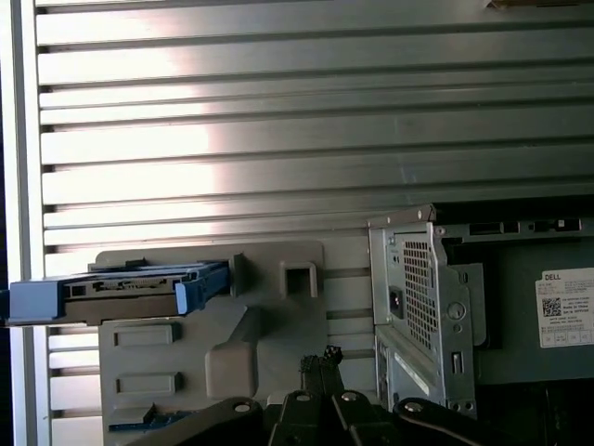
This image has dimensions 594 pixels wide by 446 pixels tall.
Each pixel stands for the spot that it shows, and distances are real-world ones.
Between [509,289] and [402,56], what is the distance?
26.2 centimetres

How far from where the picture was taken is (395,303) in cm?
31.6

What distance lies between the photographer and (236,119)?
0.36 metres

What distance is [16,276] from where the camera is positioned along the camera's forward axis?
1.161 feet

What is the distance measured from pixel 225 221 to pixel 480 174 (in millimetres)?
257

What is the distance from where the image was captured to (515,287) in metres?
0.20

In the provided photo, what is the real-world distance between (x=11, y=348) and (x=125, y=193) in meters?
0.19

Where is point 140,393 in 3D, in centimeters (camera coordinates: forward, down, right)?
(33.4, 15.3, -14.4)

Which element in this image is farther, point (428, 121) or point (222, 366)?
point (428, 121)

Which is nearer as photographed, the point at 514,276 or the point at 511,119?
the point at 514,276

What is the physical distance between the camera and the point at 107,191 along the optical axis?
14.09 inches

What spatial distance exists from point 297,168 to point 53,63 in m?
0.26

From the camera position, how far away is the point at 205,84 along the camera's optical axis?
36.2 centimetres

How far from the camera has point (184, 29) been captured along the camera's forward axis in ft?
1.19

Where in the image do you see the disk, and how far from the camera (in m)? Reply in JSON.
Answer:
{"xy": [122, 291], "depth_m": 0.202}

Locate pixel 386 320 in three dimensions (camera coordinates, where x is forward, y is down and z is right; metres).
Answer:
(0.343, 0.087, 0.084)

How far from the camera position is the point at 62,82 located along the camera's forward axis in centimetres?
36.0

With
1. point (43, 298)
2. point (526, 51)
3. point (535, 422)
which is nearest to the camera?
point (43, 298)
